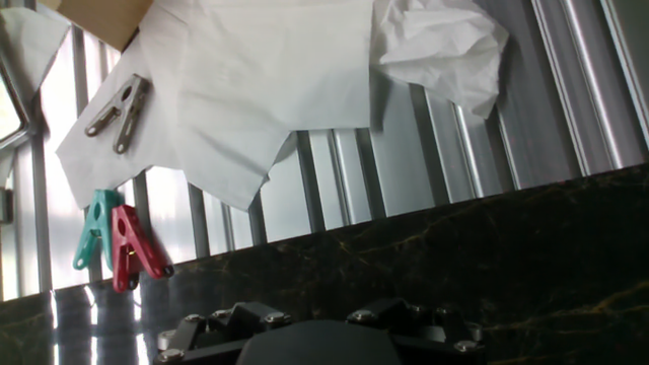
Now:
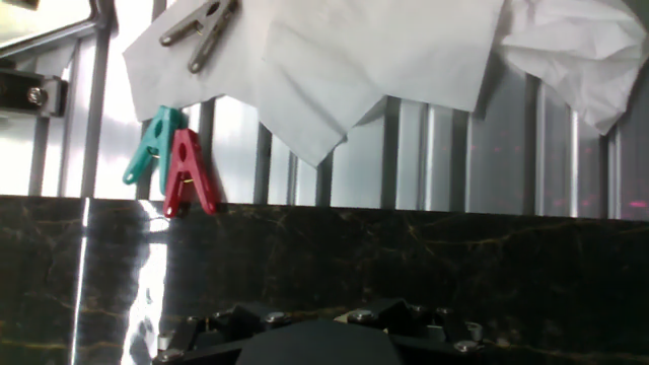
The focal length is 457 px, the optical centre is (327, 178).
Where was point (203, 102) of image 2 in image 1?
[134, 178]
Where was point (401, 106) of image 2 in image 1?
[310, 138]
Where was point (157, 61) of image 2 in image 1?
[87, 151]
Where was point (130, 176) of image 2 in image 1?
[80, 262]
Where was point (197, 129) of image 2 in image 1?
[133, 203]
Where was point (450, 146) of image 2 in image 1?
[360, 162]
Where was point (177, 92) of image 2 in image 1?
[110, 174]
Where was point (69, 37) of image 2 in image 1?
[7, 148]
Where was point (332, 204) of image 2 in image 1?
[268, 240]
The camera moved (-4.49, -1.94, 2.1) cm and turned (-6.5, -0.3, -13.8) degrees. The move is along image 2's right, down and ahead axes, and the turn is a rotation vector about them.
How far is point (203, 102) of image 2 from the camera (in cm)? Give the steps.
Same point in image 1: (134, 178)
Lens distortion: small
Without the rotation = (134, 178) rotated by (6.5, 0.3, 13.8) degrees = (146, 80)
Parallax in x = 146 - 203 = -57 px
Pixels from centre = 146 - 327 = -181 px
Depth = (focal length · move right - pixels from centre · move ahead) / parallax = (457 · (-4.49) - (-181) · 2.1) / (-57) = (-2051.93 - (-380.1)) / (-57) = -1671.83 / (-57) = 29.3 cm
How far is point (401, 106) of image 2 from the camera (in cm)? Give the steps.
Same point in image 1: (310, 138)
Lens distortion: small
Without the rotation = (310, 138) rotated by (6.5, 0.3, 13.8) degrees = (329, 83)
Parallax in x = 329 - 401 = -72 px
Pixels from centre = 329 - 327 = 2 px
Depth = (focal length · move right - pixels from centre · move ahead) / parallax = (457 · (-4.49) - 2 · 2.1) / (-72) = (-2051.93 - 4.2) / (-72) = -2056.13 / (-72) = 28.6 cm
